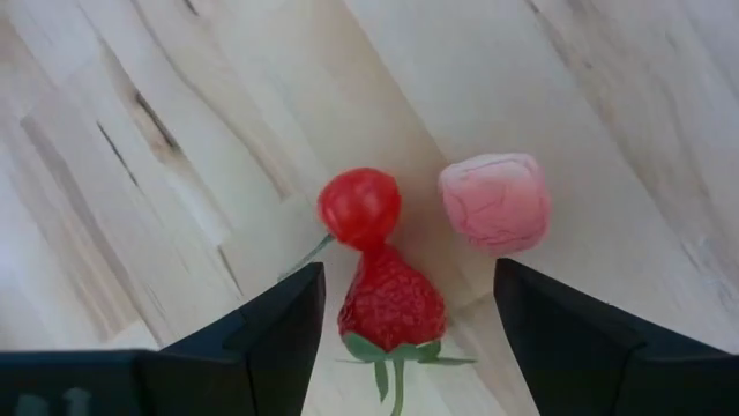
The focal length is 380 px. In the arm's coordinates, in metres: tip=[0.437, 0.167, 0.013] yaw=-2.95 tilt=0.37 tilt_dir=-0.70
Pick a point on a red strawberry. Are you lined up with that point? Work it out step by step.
Red strawberry: pixel (390, 303)
Spot straight below the gripper: (407, 277)
Gap right in the picture ≈ -0.003 m
Gap up in the picture ≈ -0.006 m
Picture right, in the arm's axes = (cos(yaw), sin(yaw)) = (cos(-2.95), sin(-2.95)) = (-0.982, -0.190)
Picture up, in the arm's axes = (-sin(yaw), cos(yaw)) = (0.190, -0.982)
Move = gap right × picture right + gap up × picture up = -0.003 × (-0.982, -0.190) + (-0.006) × (0.190, -0.982) = (0.002, 0.006) m
Goal = tip + move = (0.437, 0.167) + (0.002, 0.006) = (0.439, 0.173) m
Length of the move = √(0.002² + 0.006²) = 0.006 m
Lined up (within 0.02 m)? 0.006 < 0.02, so yes
